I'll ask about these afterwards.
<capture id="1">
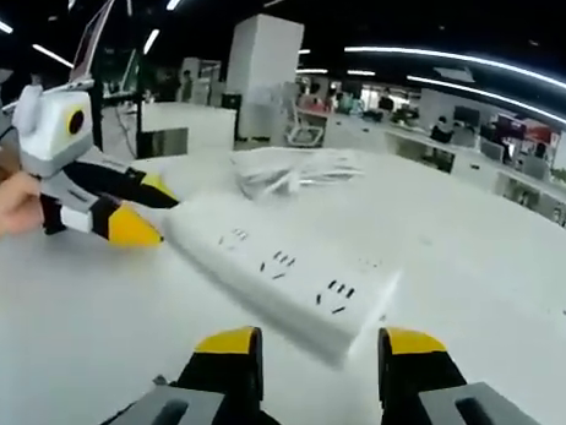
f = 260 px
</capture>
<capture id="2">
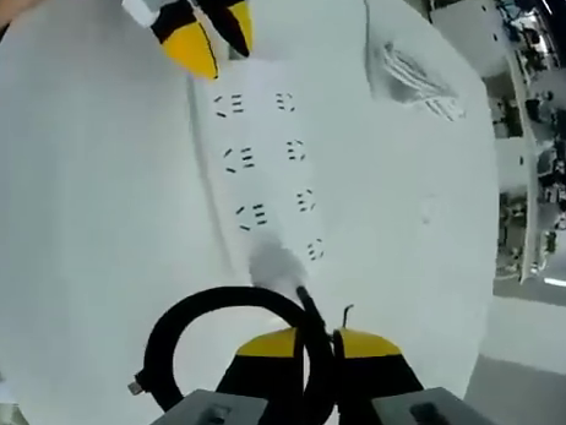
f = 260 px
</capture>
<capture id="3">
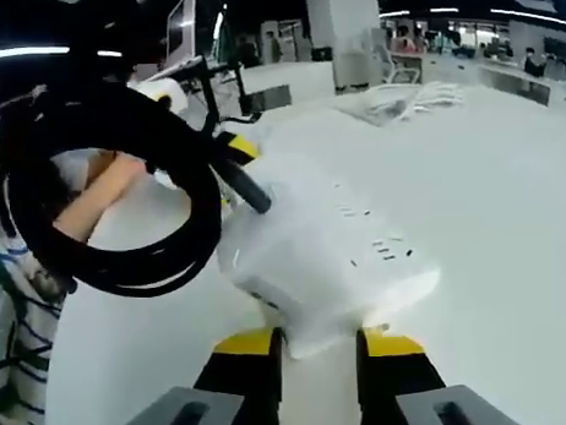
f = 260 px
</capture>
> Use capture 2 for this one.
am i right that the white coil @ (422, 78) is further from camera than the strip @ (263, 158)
yep
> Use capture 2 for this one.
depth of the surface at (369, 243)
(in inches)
Estimated at 12.3 in.
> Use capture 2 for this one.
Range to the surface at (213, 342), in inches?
Looks like 8.3 in.
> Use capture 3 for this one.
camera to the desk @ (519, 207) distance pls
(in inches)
I'd estimate 6.8 in.
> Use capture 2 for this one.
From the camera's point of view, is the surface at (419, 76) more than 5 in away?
yep
